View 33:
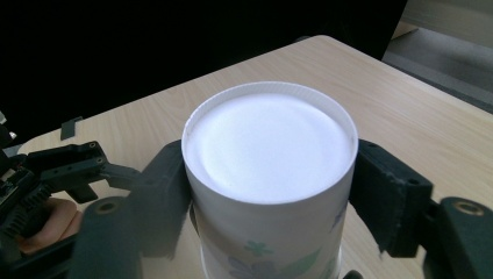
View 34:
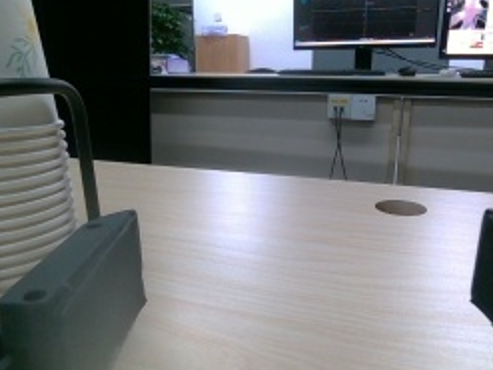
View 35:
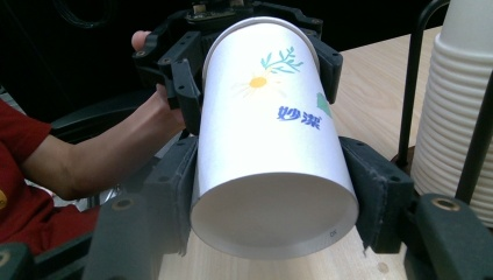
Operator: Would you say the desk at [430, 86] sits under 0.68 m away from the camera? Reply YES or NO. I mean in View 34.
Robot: NO
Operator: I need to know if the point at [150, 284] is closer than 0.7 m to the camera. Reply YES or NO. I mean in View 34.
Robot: YES
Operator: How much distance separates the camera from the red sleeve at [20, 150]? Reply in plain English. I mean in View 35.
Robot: 0.289 m or so.
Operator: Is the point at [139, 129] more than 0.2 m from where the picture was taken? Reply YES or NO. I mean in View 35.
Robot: YES
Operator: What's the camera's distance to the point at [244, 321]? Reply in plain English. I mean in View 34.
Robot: 0.235 m or so.
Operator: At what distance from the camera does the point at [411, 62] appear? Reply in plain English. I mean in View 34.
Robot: Around 1.758 m.
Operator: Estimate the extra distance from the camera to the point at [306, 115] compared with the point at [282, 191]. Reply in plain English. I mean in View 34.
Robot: The point at [306, 115] is 1.117 m farther back.
